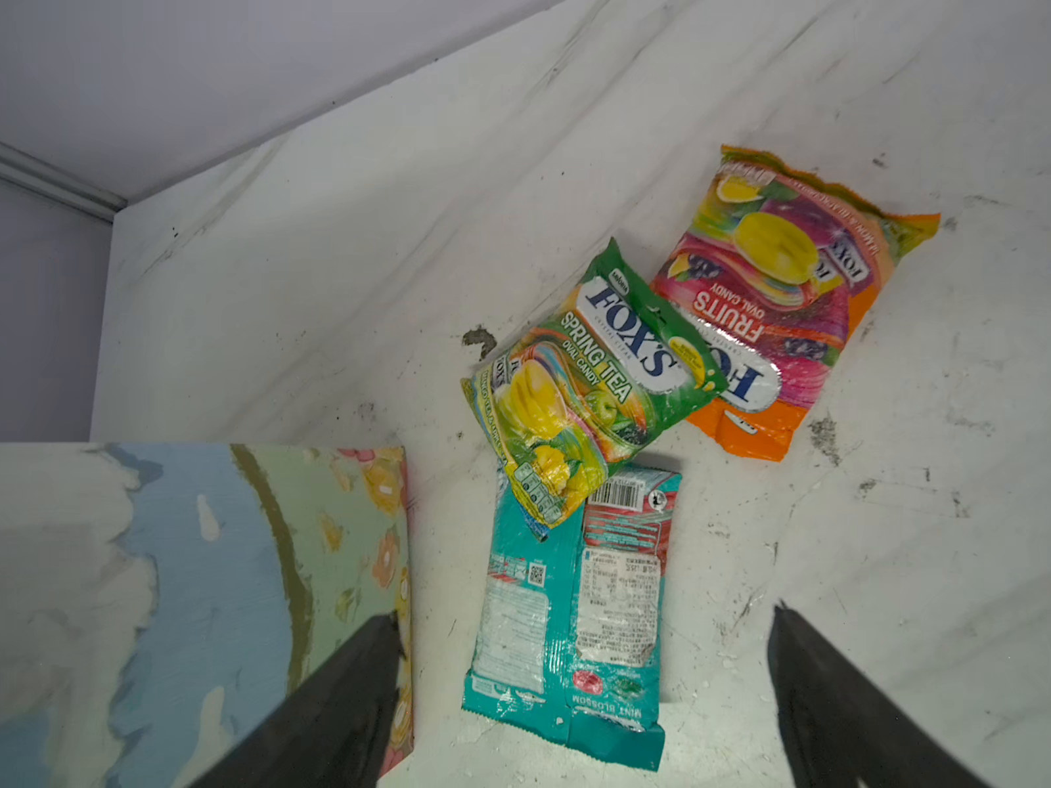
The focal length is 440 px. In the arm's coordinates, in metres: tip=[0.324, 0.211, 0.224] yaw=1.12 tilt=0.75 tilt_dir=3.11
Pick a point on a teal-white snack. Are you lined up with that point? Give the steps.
Teal-white snack: at (565, 666)
Where the gripper would land if lowered vertically: (695, 536)
Error right in the picture ~ -0.075 m
Error up in the picture ~ -0.071 m
Picture right, in the arm's axes = (cos(yaw), sin(yaw)) = (cos(1.12), sin(1.12)) = (0.436, 0.900)
Picture up, in the arm's axes = (-sin(yaw), cos(yaw)) = (-0.900, 0.436)
Move = error right * picture right + error up * picture up = -0.075 * (0.436, 0.900) + (-0.071) * (-0.900, 0.436) = (0.031, -0.098) m
New position = tip + move = (0.324, 0.211) + (0.031, -0.098) = (0.355, 0.113) m
Length of the move = sqrt(0.031**2 + (-0.098)**2) = 0.103 m
Lined up (within 0.02 m)? 0.103 >= 0.02, so no
